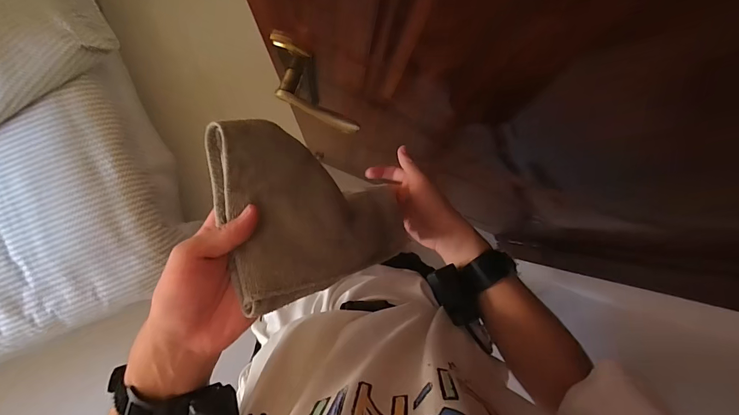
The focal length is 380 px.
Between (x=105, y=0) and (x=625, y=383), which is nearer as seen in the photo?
(x=625, y=383)

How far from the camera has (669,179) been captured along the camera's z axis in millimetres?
761

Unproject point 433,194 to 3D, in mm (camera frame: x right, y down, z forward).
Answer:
(82, -17, 485)

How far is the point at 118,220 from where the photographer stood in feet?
3.133

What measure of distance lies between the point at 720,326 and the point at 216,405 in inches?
29.31

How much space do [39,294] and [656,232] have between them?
1.428 metres

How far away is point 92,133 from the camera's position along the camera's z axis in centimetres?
94.7

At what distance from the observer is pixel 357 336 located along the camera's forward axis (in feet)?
1.225

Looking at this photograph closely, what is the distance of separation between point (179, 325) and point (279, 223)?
0.342 feet

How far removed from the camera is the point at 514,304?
432 mm

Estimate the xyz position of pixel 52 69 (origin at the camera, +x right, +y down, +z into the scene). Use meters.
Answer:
(-0.756, -0.331, 0.903)

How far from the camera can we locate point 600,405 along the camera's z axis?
32.4 cm

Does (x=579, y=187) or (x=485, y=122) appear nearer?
(x=579, y=187)

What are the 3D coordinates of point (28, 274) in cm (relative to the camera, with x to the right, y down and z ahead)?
(-83.0, 16.3, 92.1)

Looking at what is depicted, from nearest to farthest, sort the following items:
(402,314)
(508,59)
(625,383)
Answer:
1. (625,383)
2. (402,314)
3. (508,59)

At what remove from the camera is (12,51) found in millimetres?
861

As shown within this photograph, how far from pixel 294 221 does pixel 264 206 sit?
2.8 cm

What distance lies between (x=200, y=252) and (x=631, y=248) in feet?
3.090

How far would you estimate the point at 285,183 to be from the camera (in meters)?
0.319

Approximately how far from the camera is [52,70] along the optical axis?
0.905 meters

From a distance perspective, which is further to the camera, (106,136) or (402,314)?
(106,136)

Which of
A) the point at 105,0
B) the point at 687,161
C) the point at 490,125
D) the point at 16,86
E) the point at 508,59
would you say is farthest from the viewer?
the point at 105,0

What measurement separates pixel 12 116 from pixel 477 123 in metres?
1.347
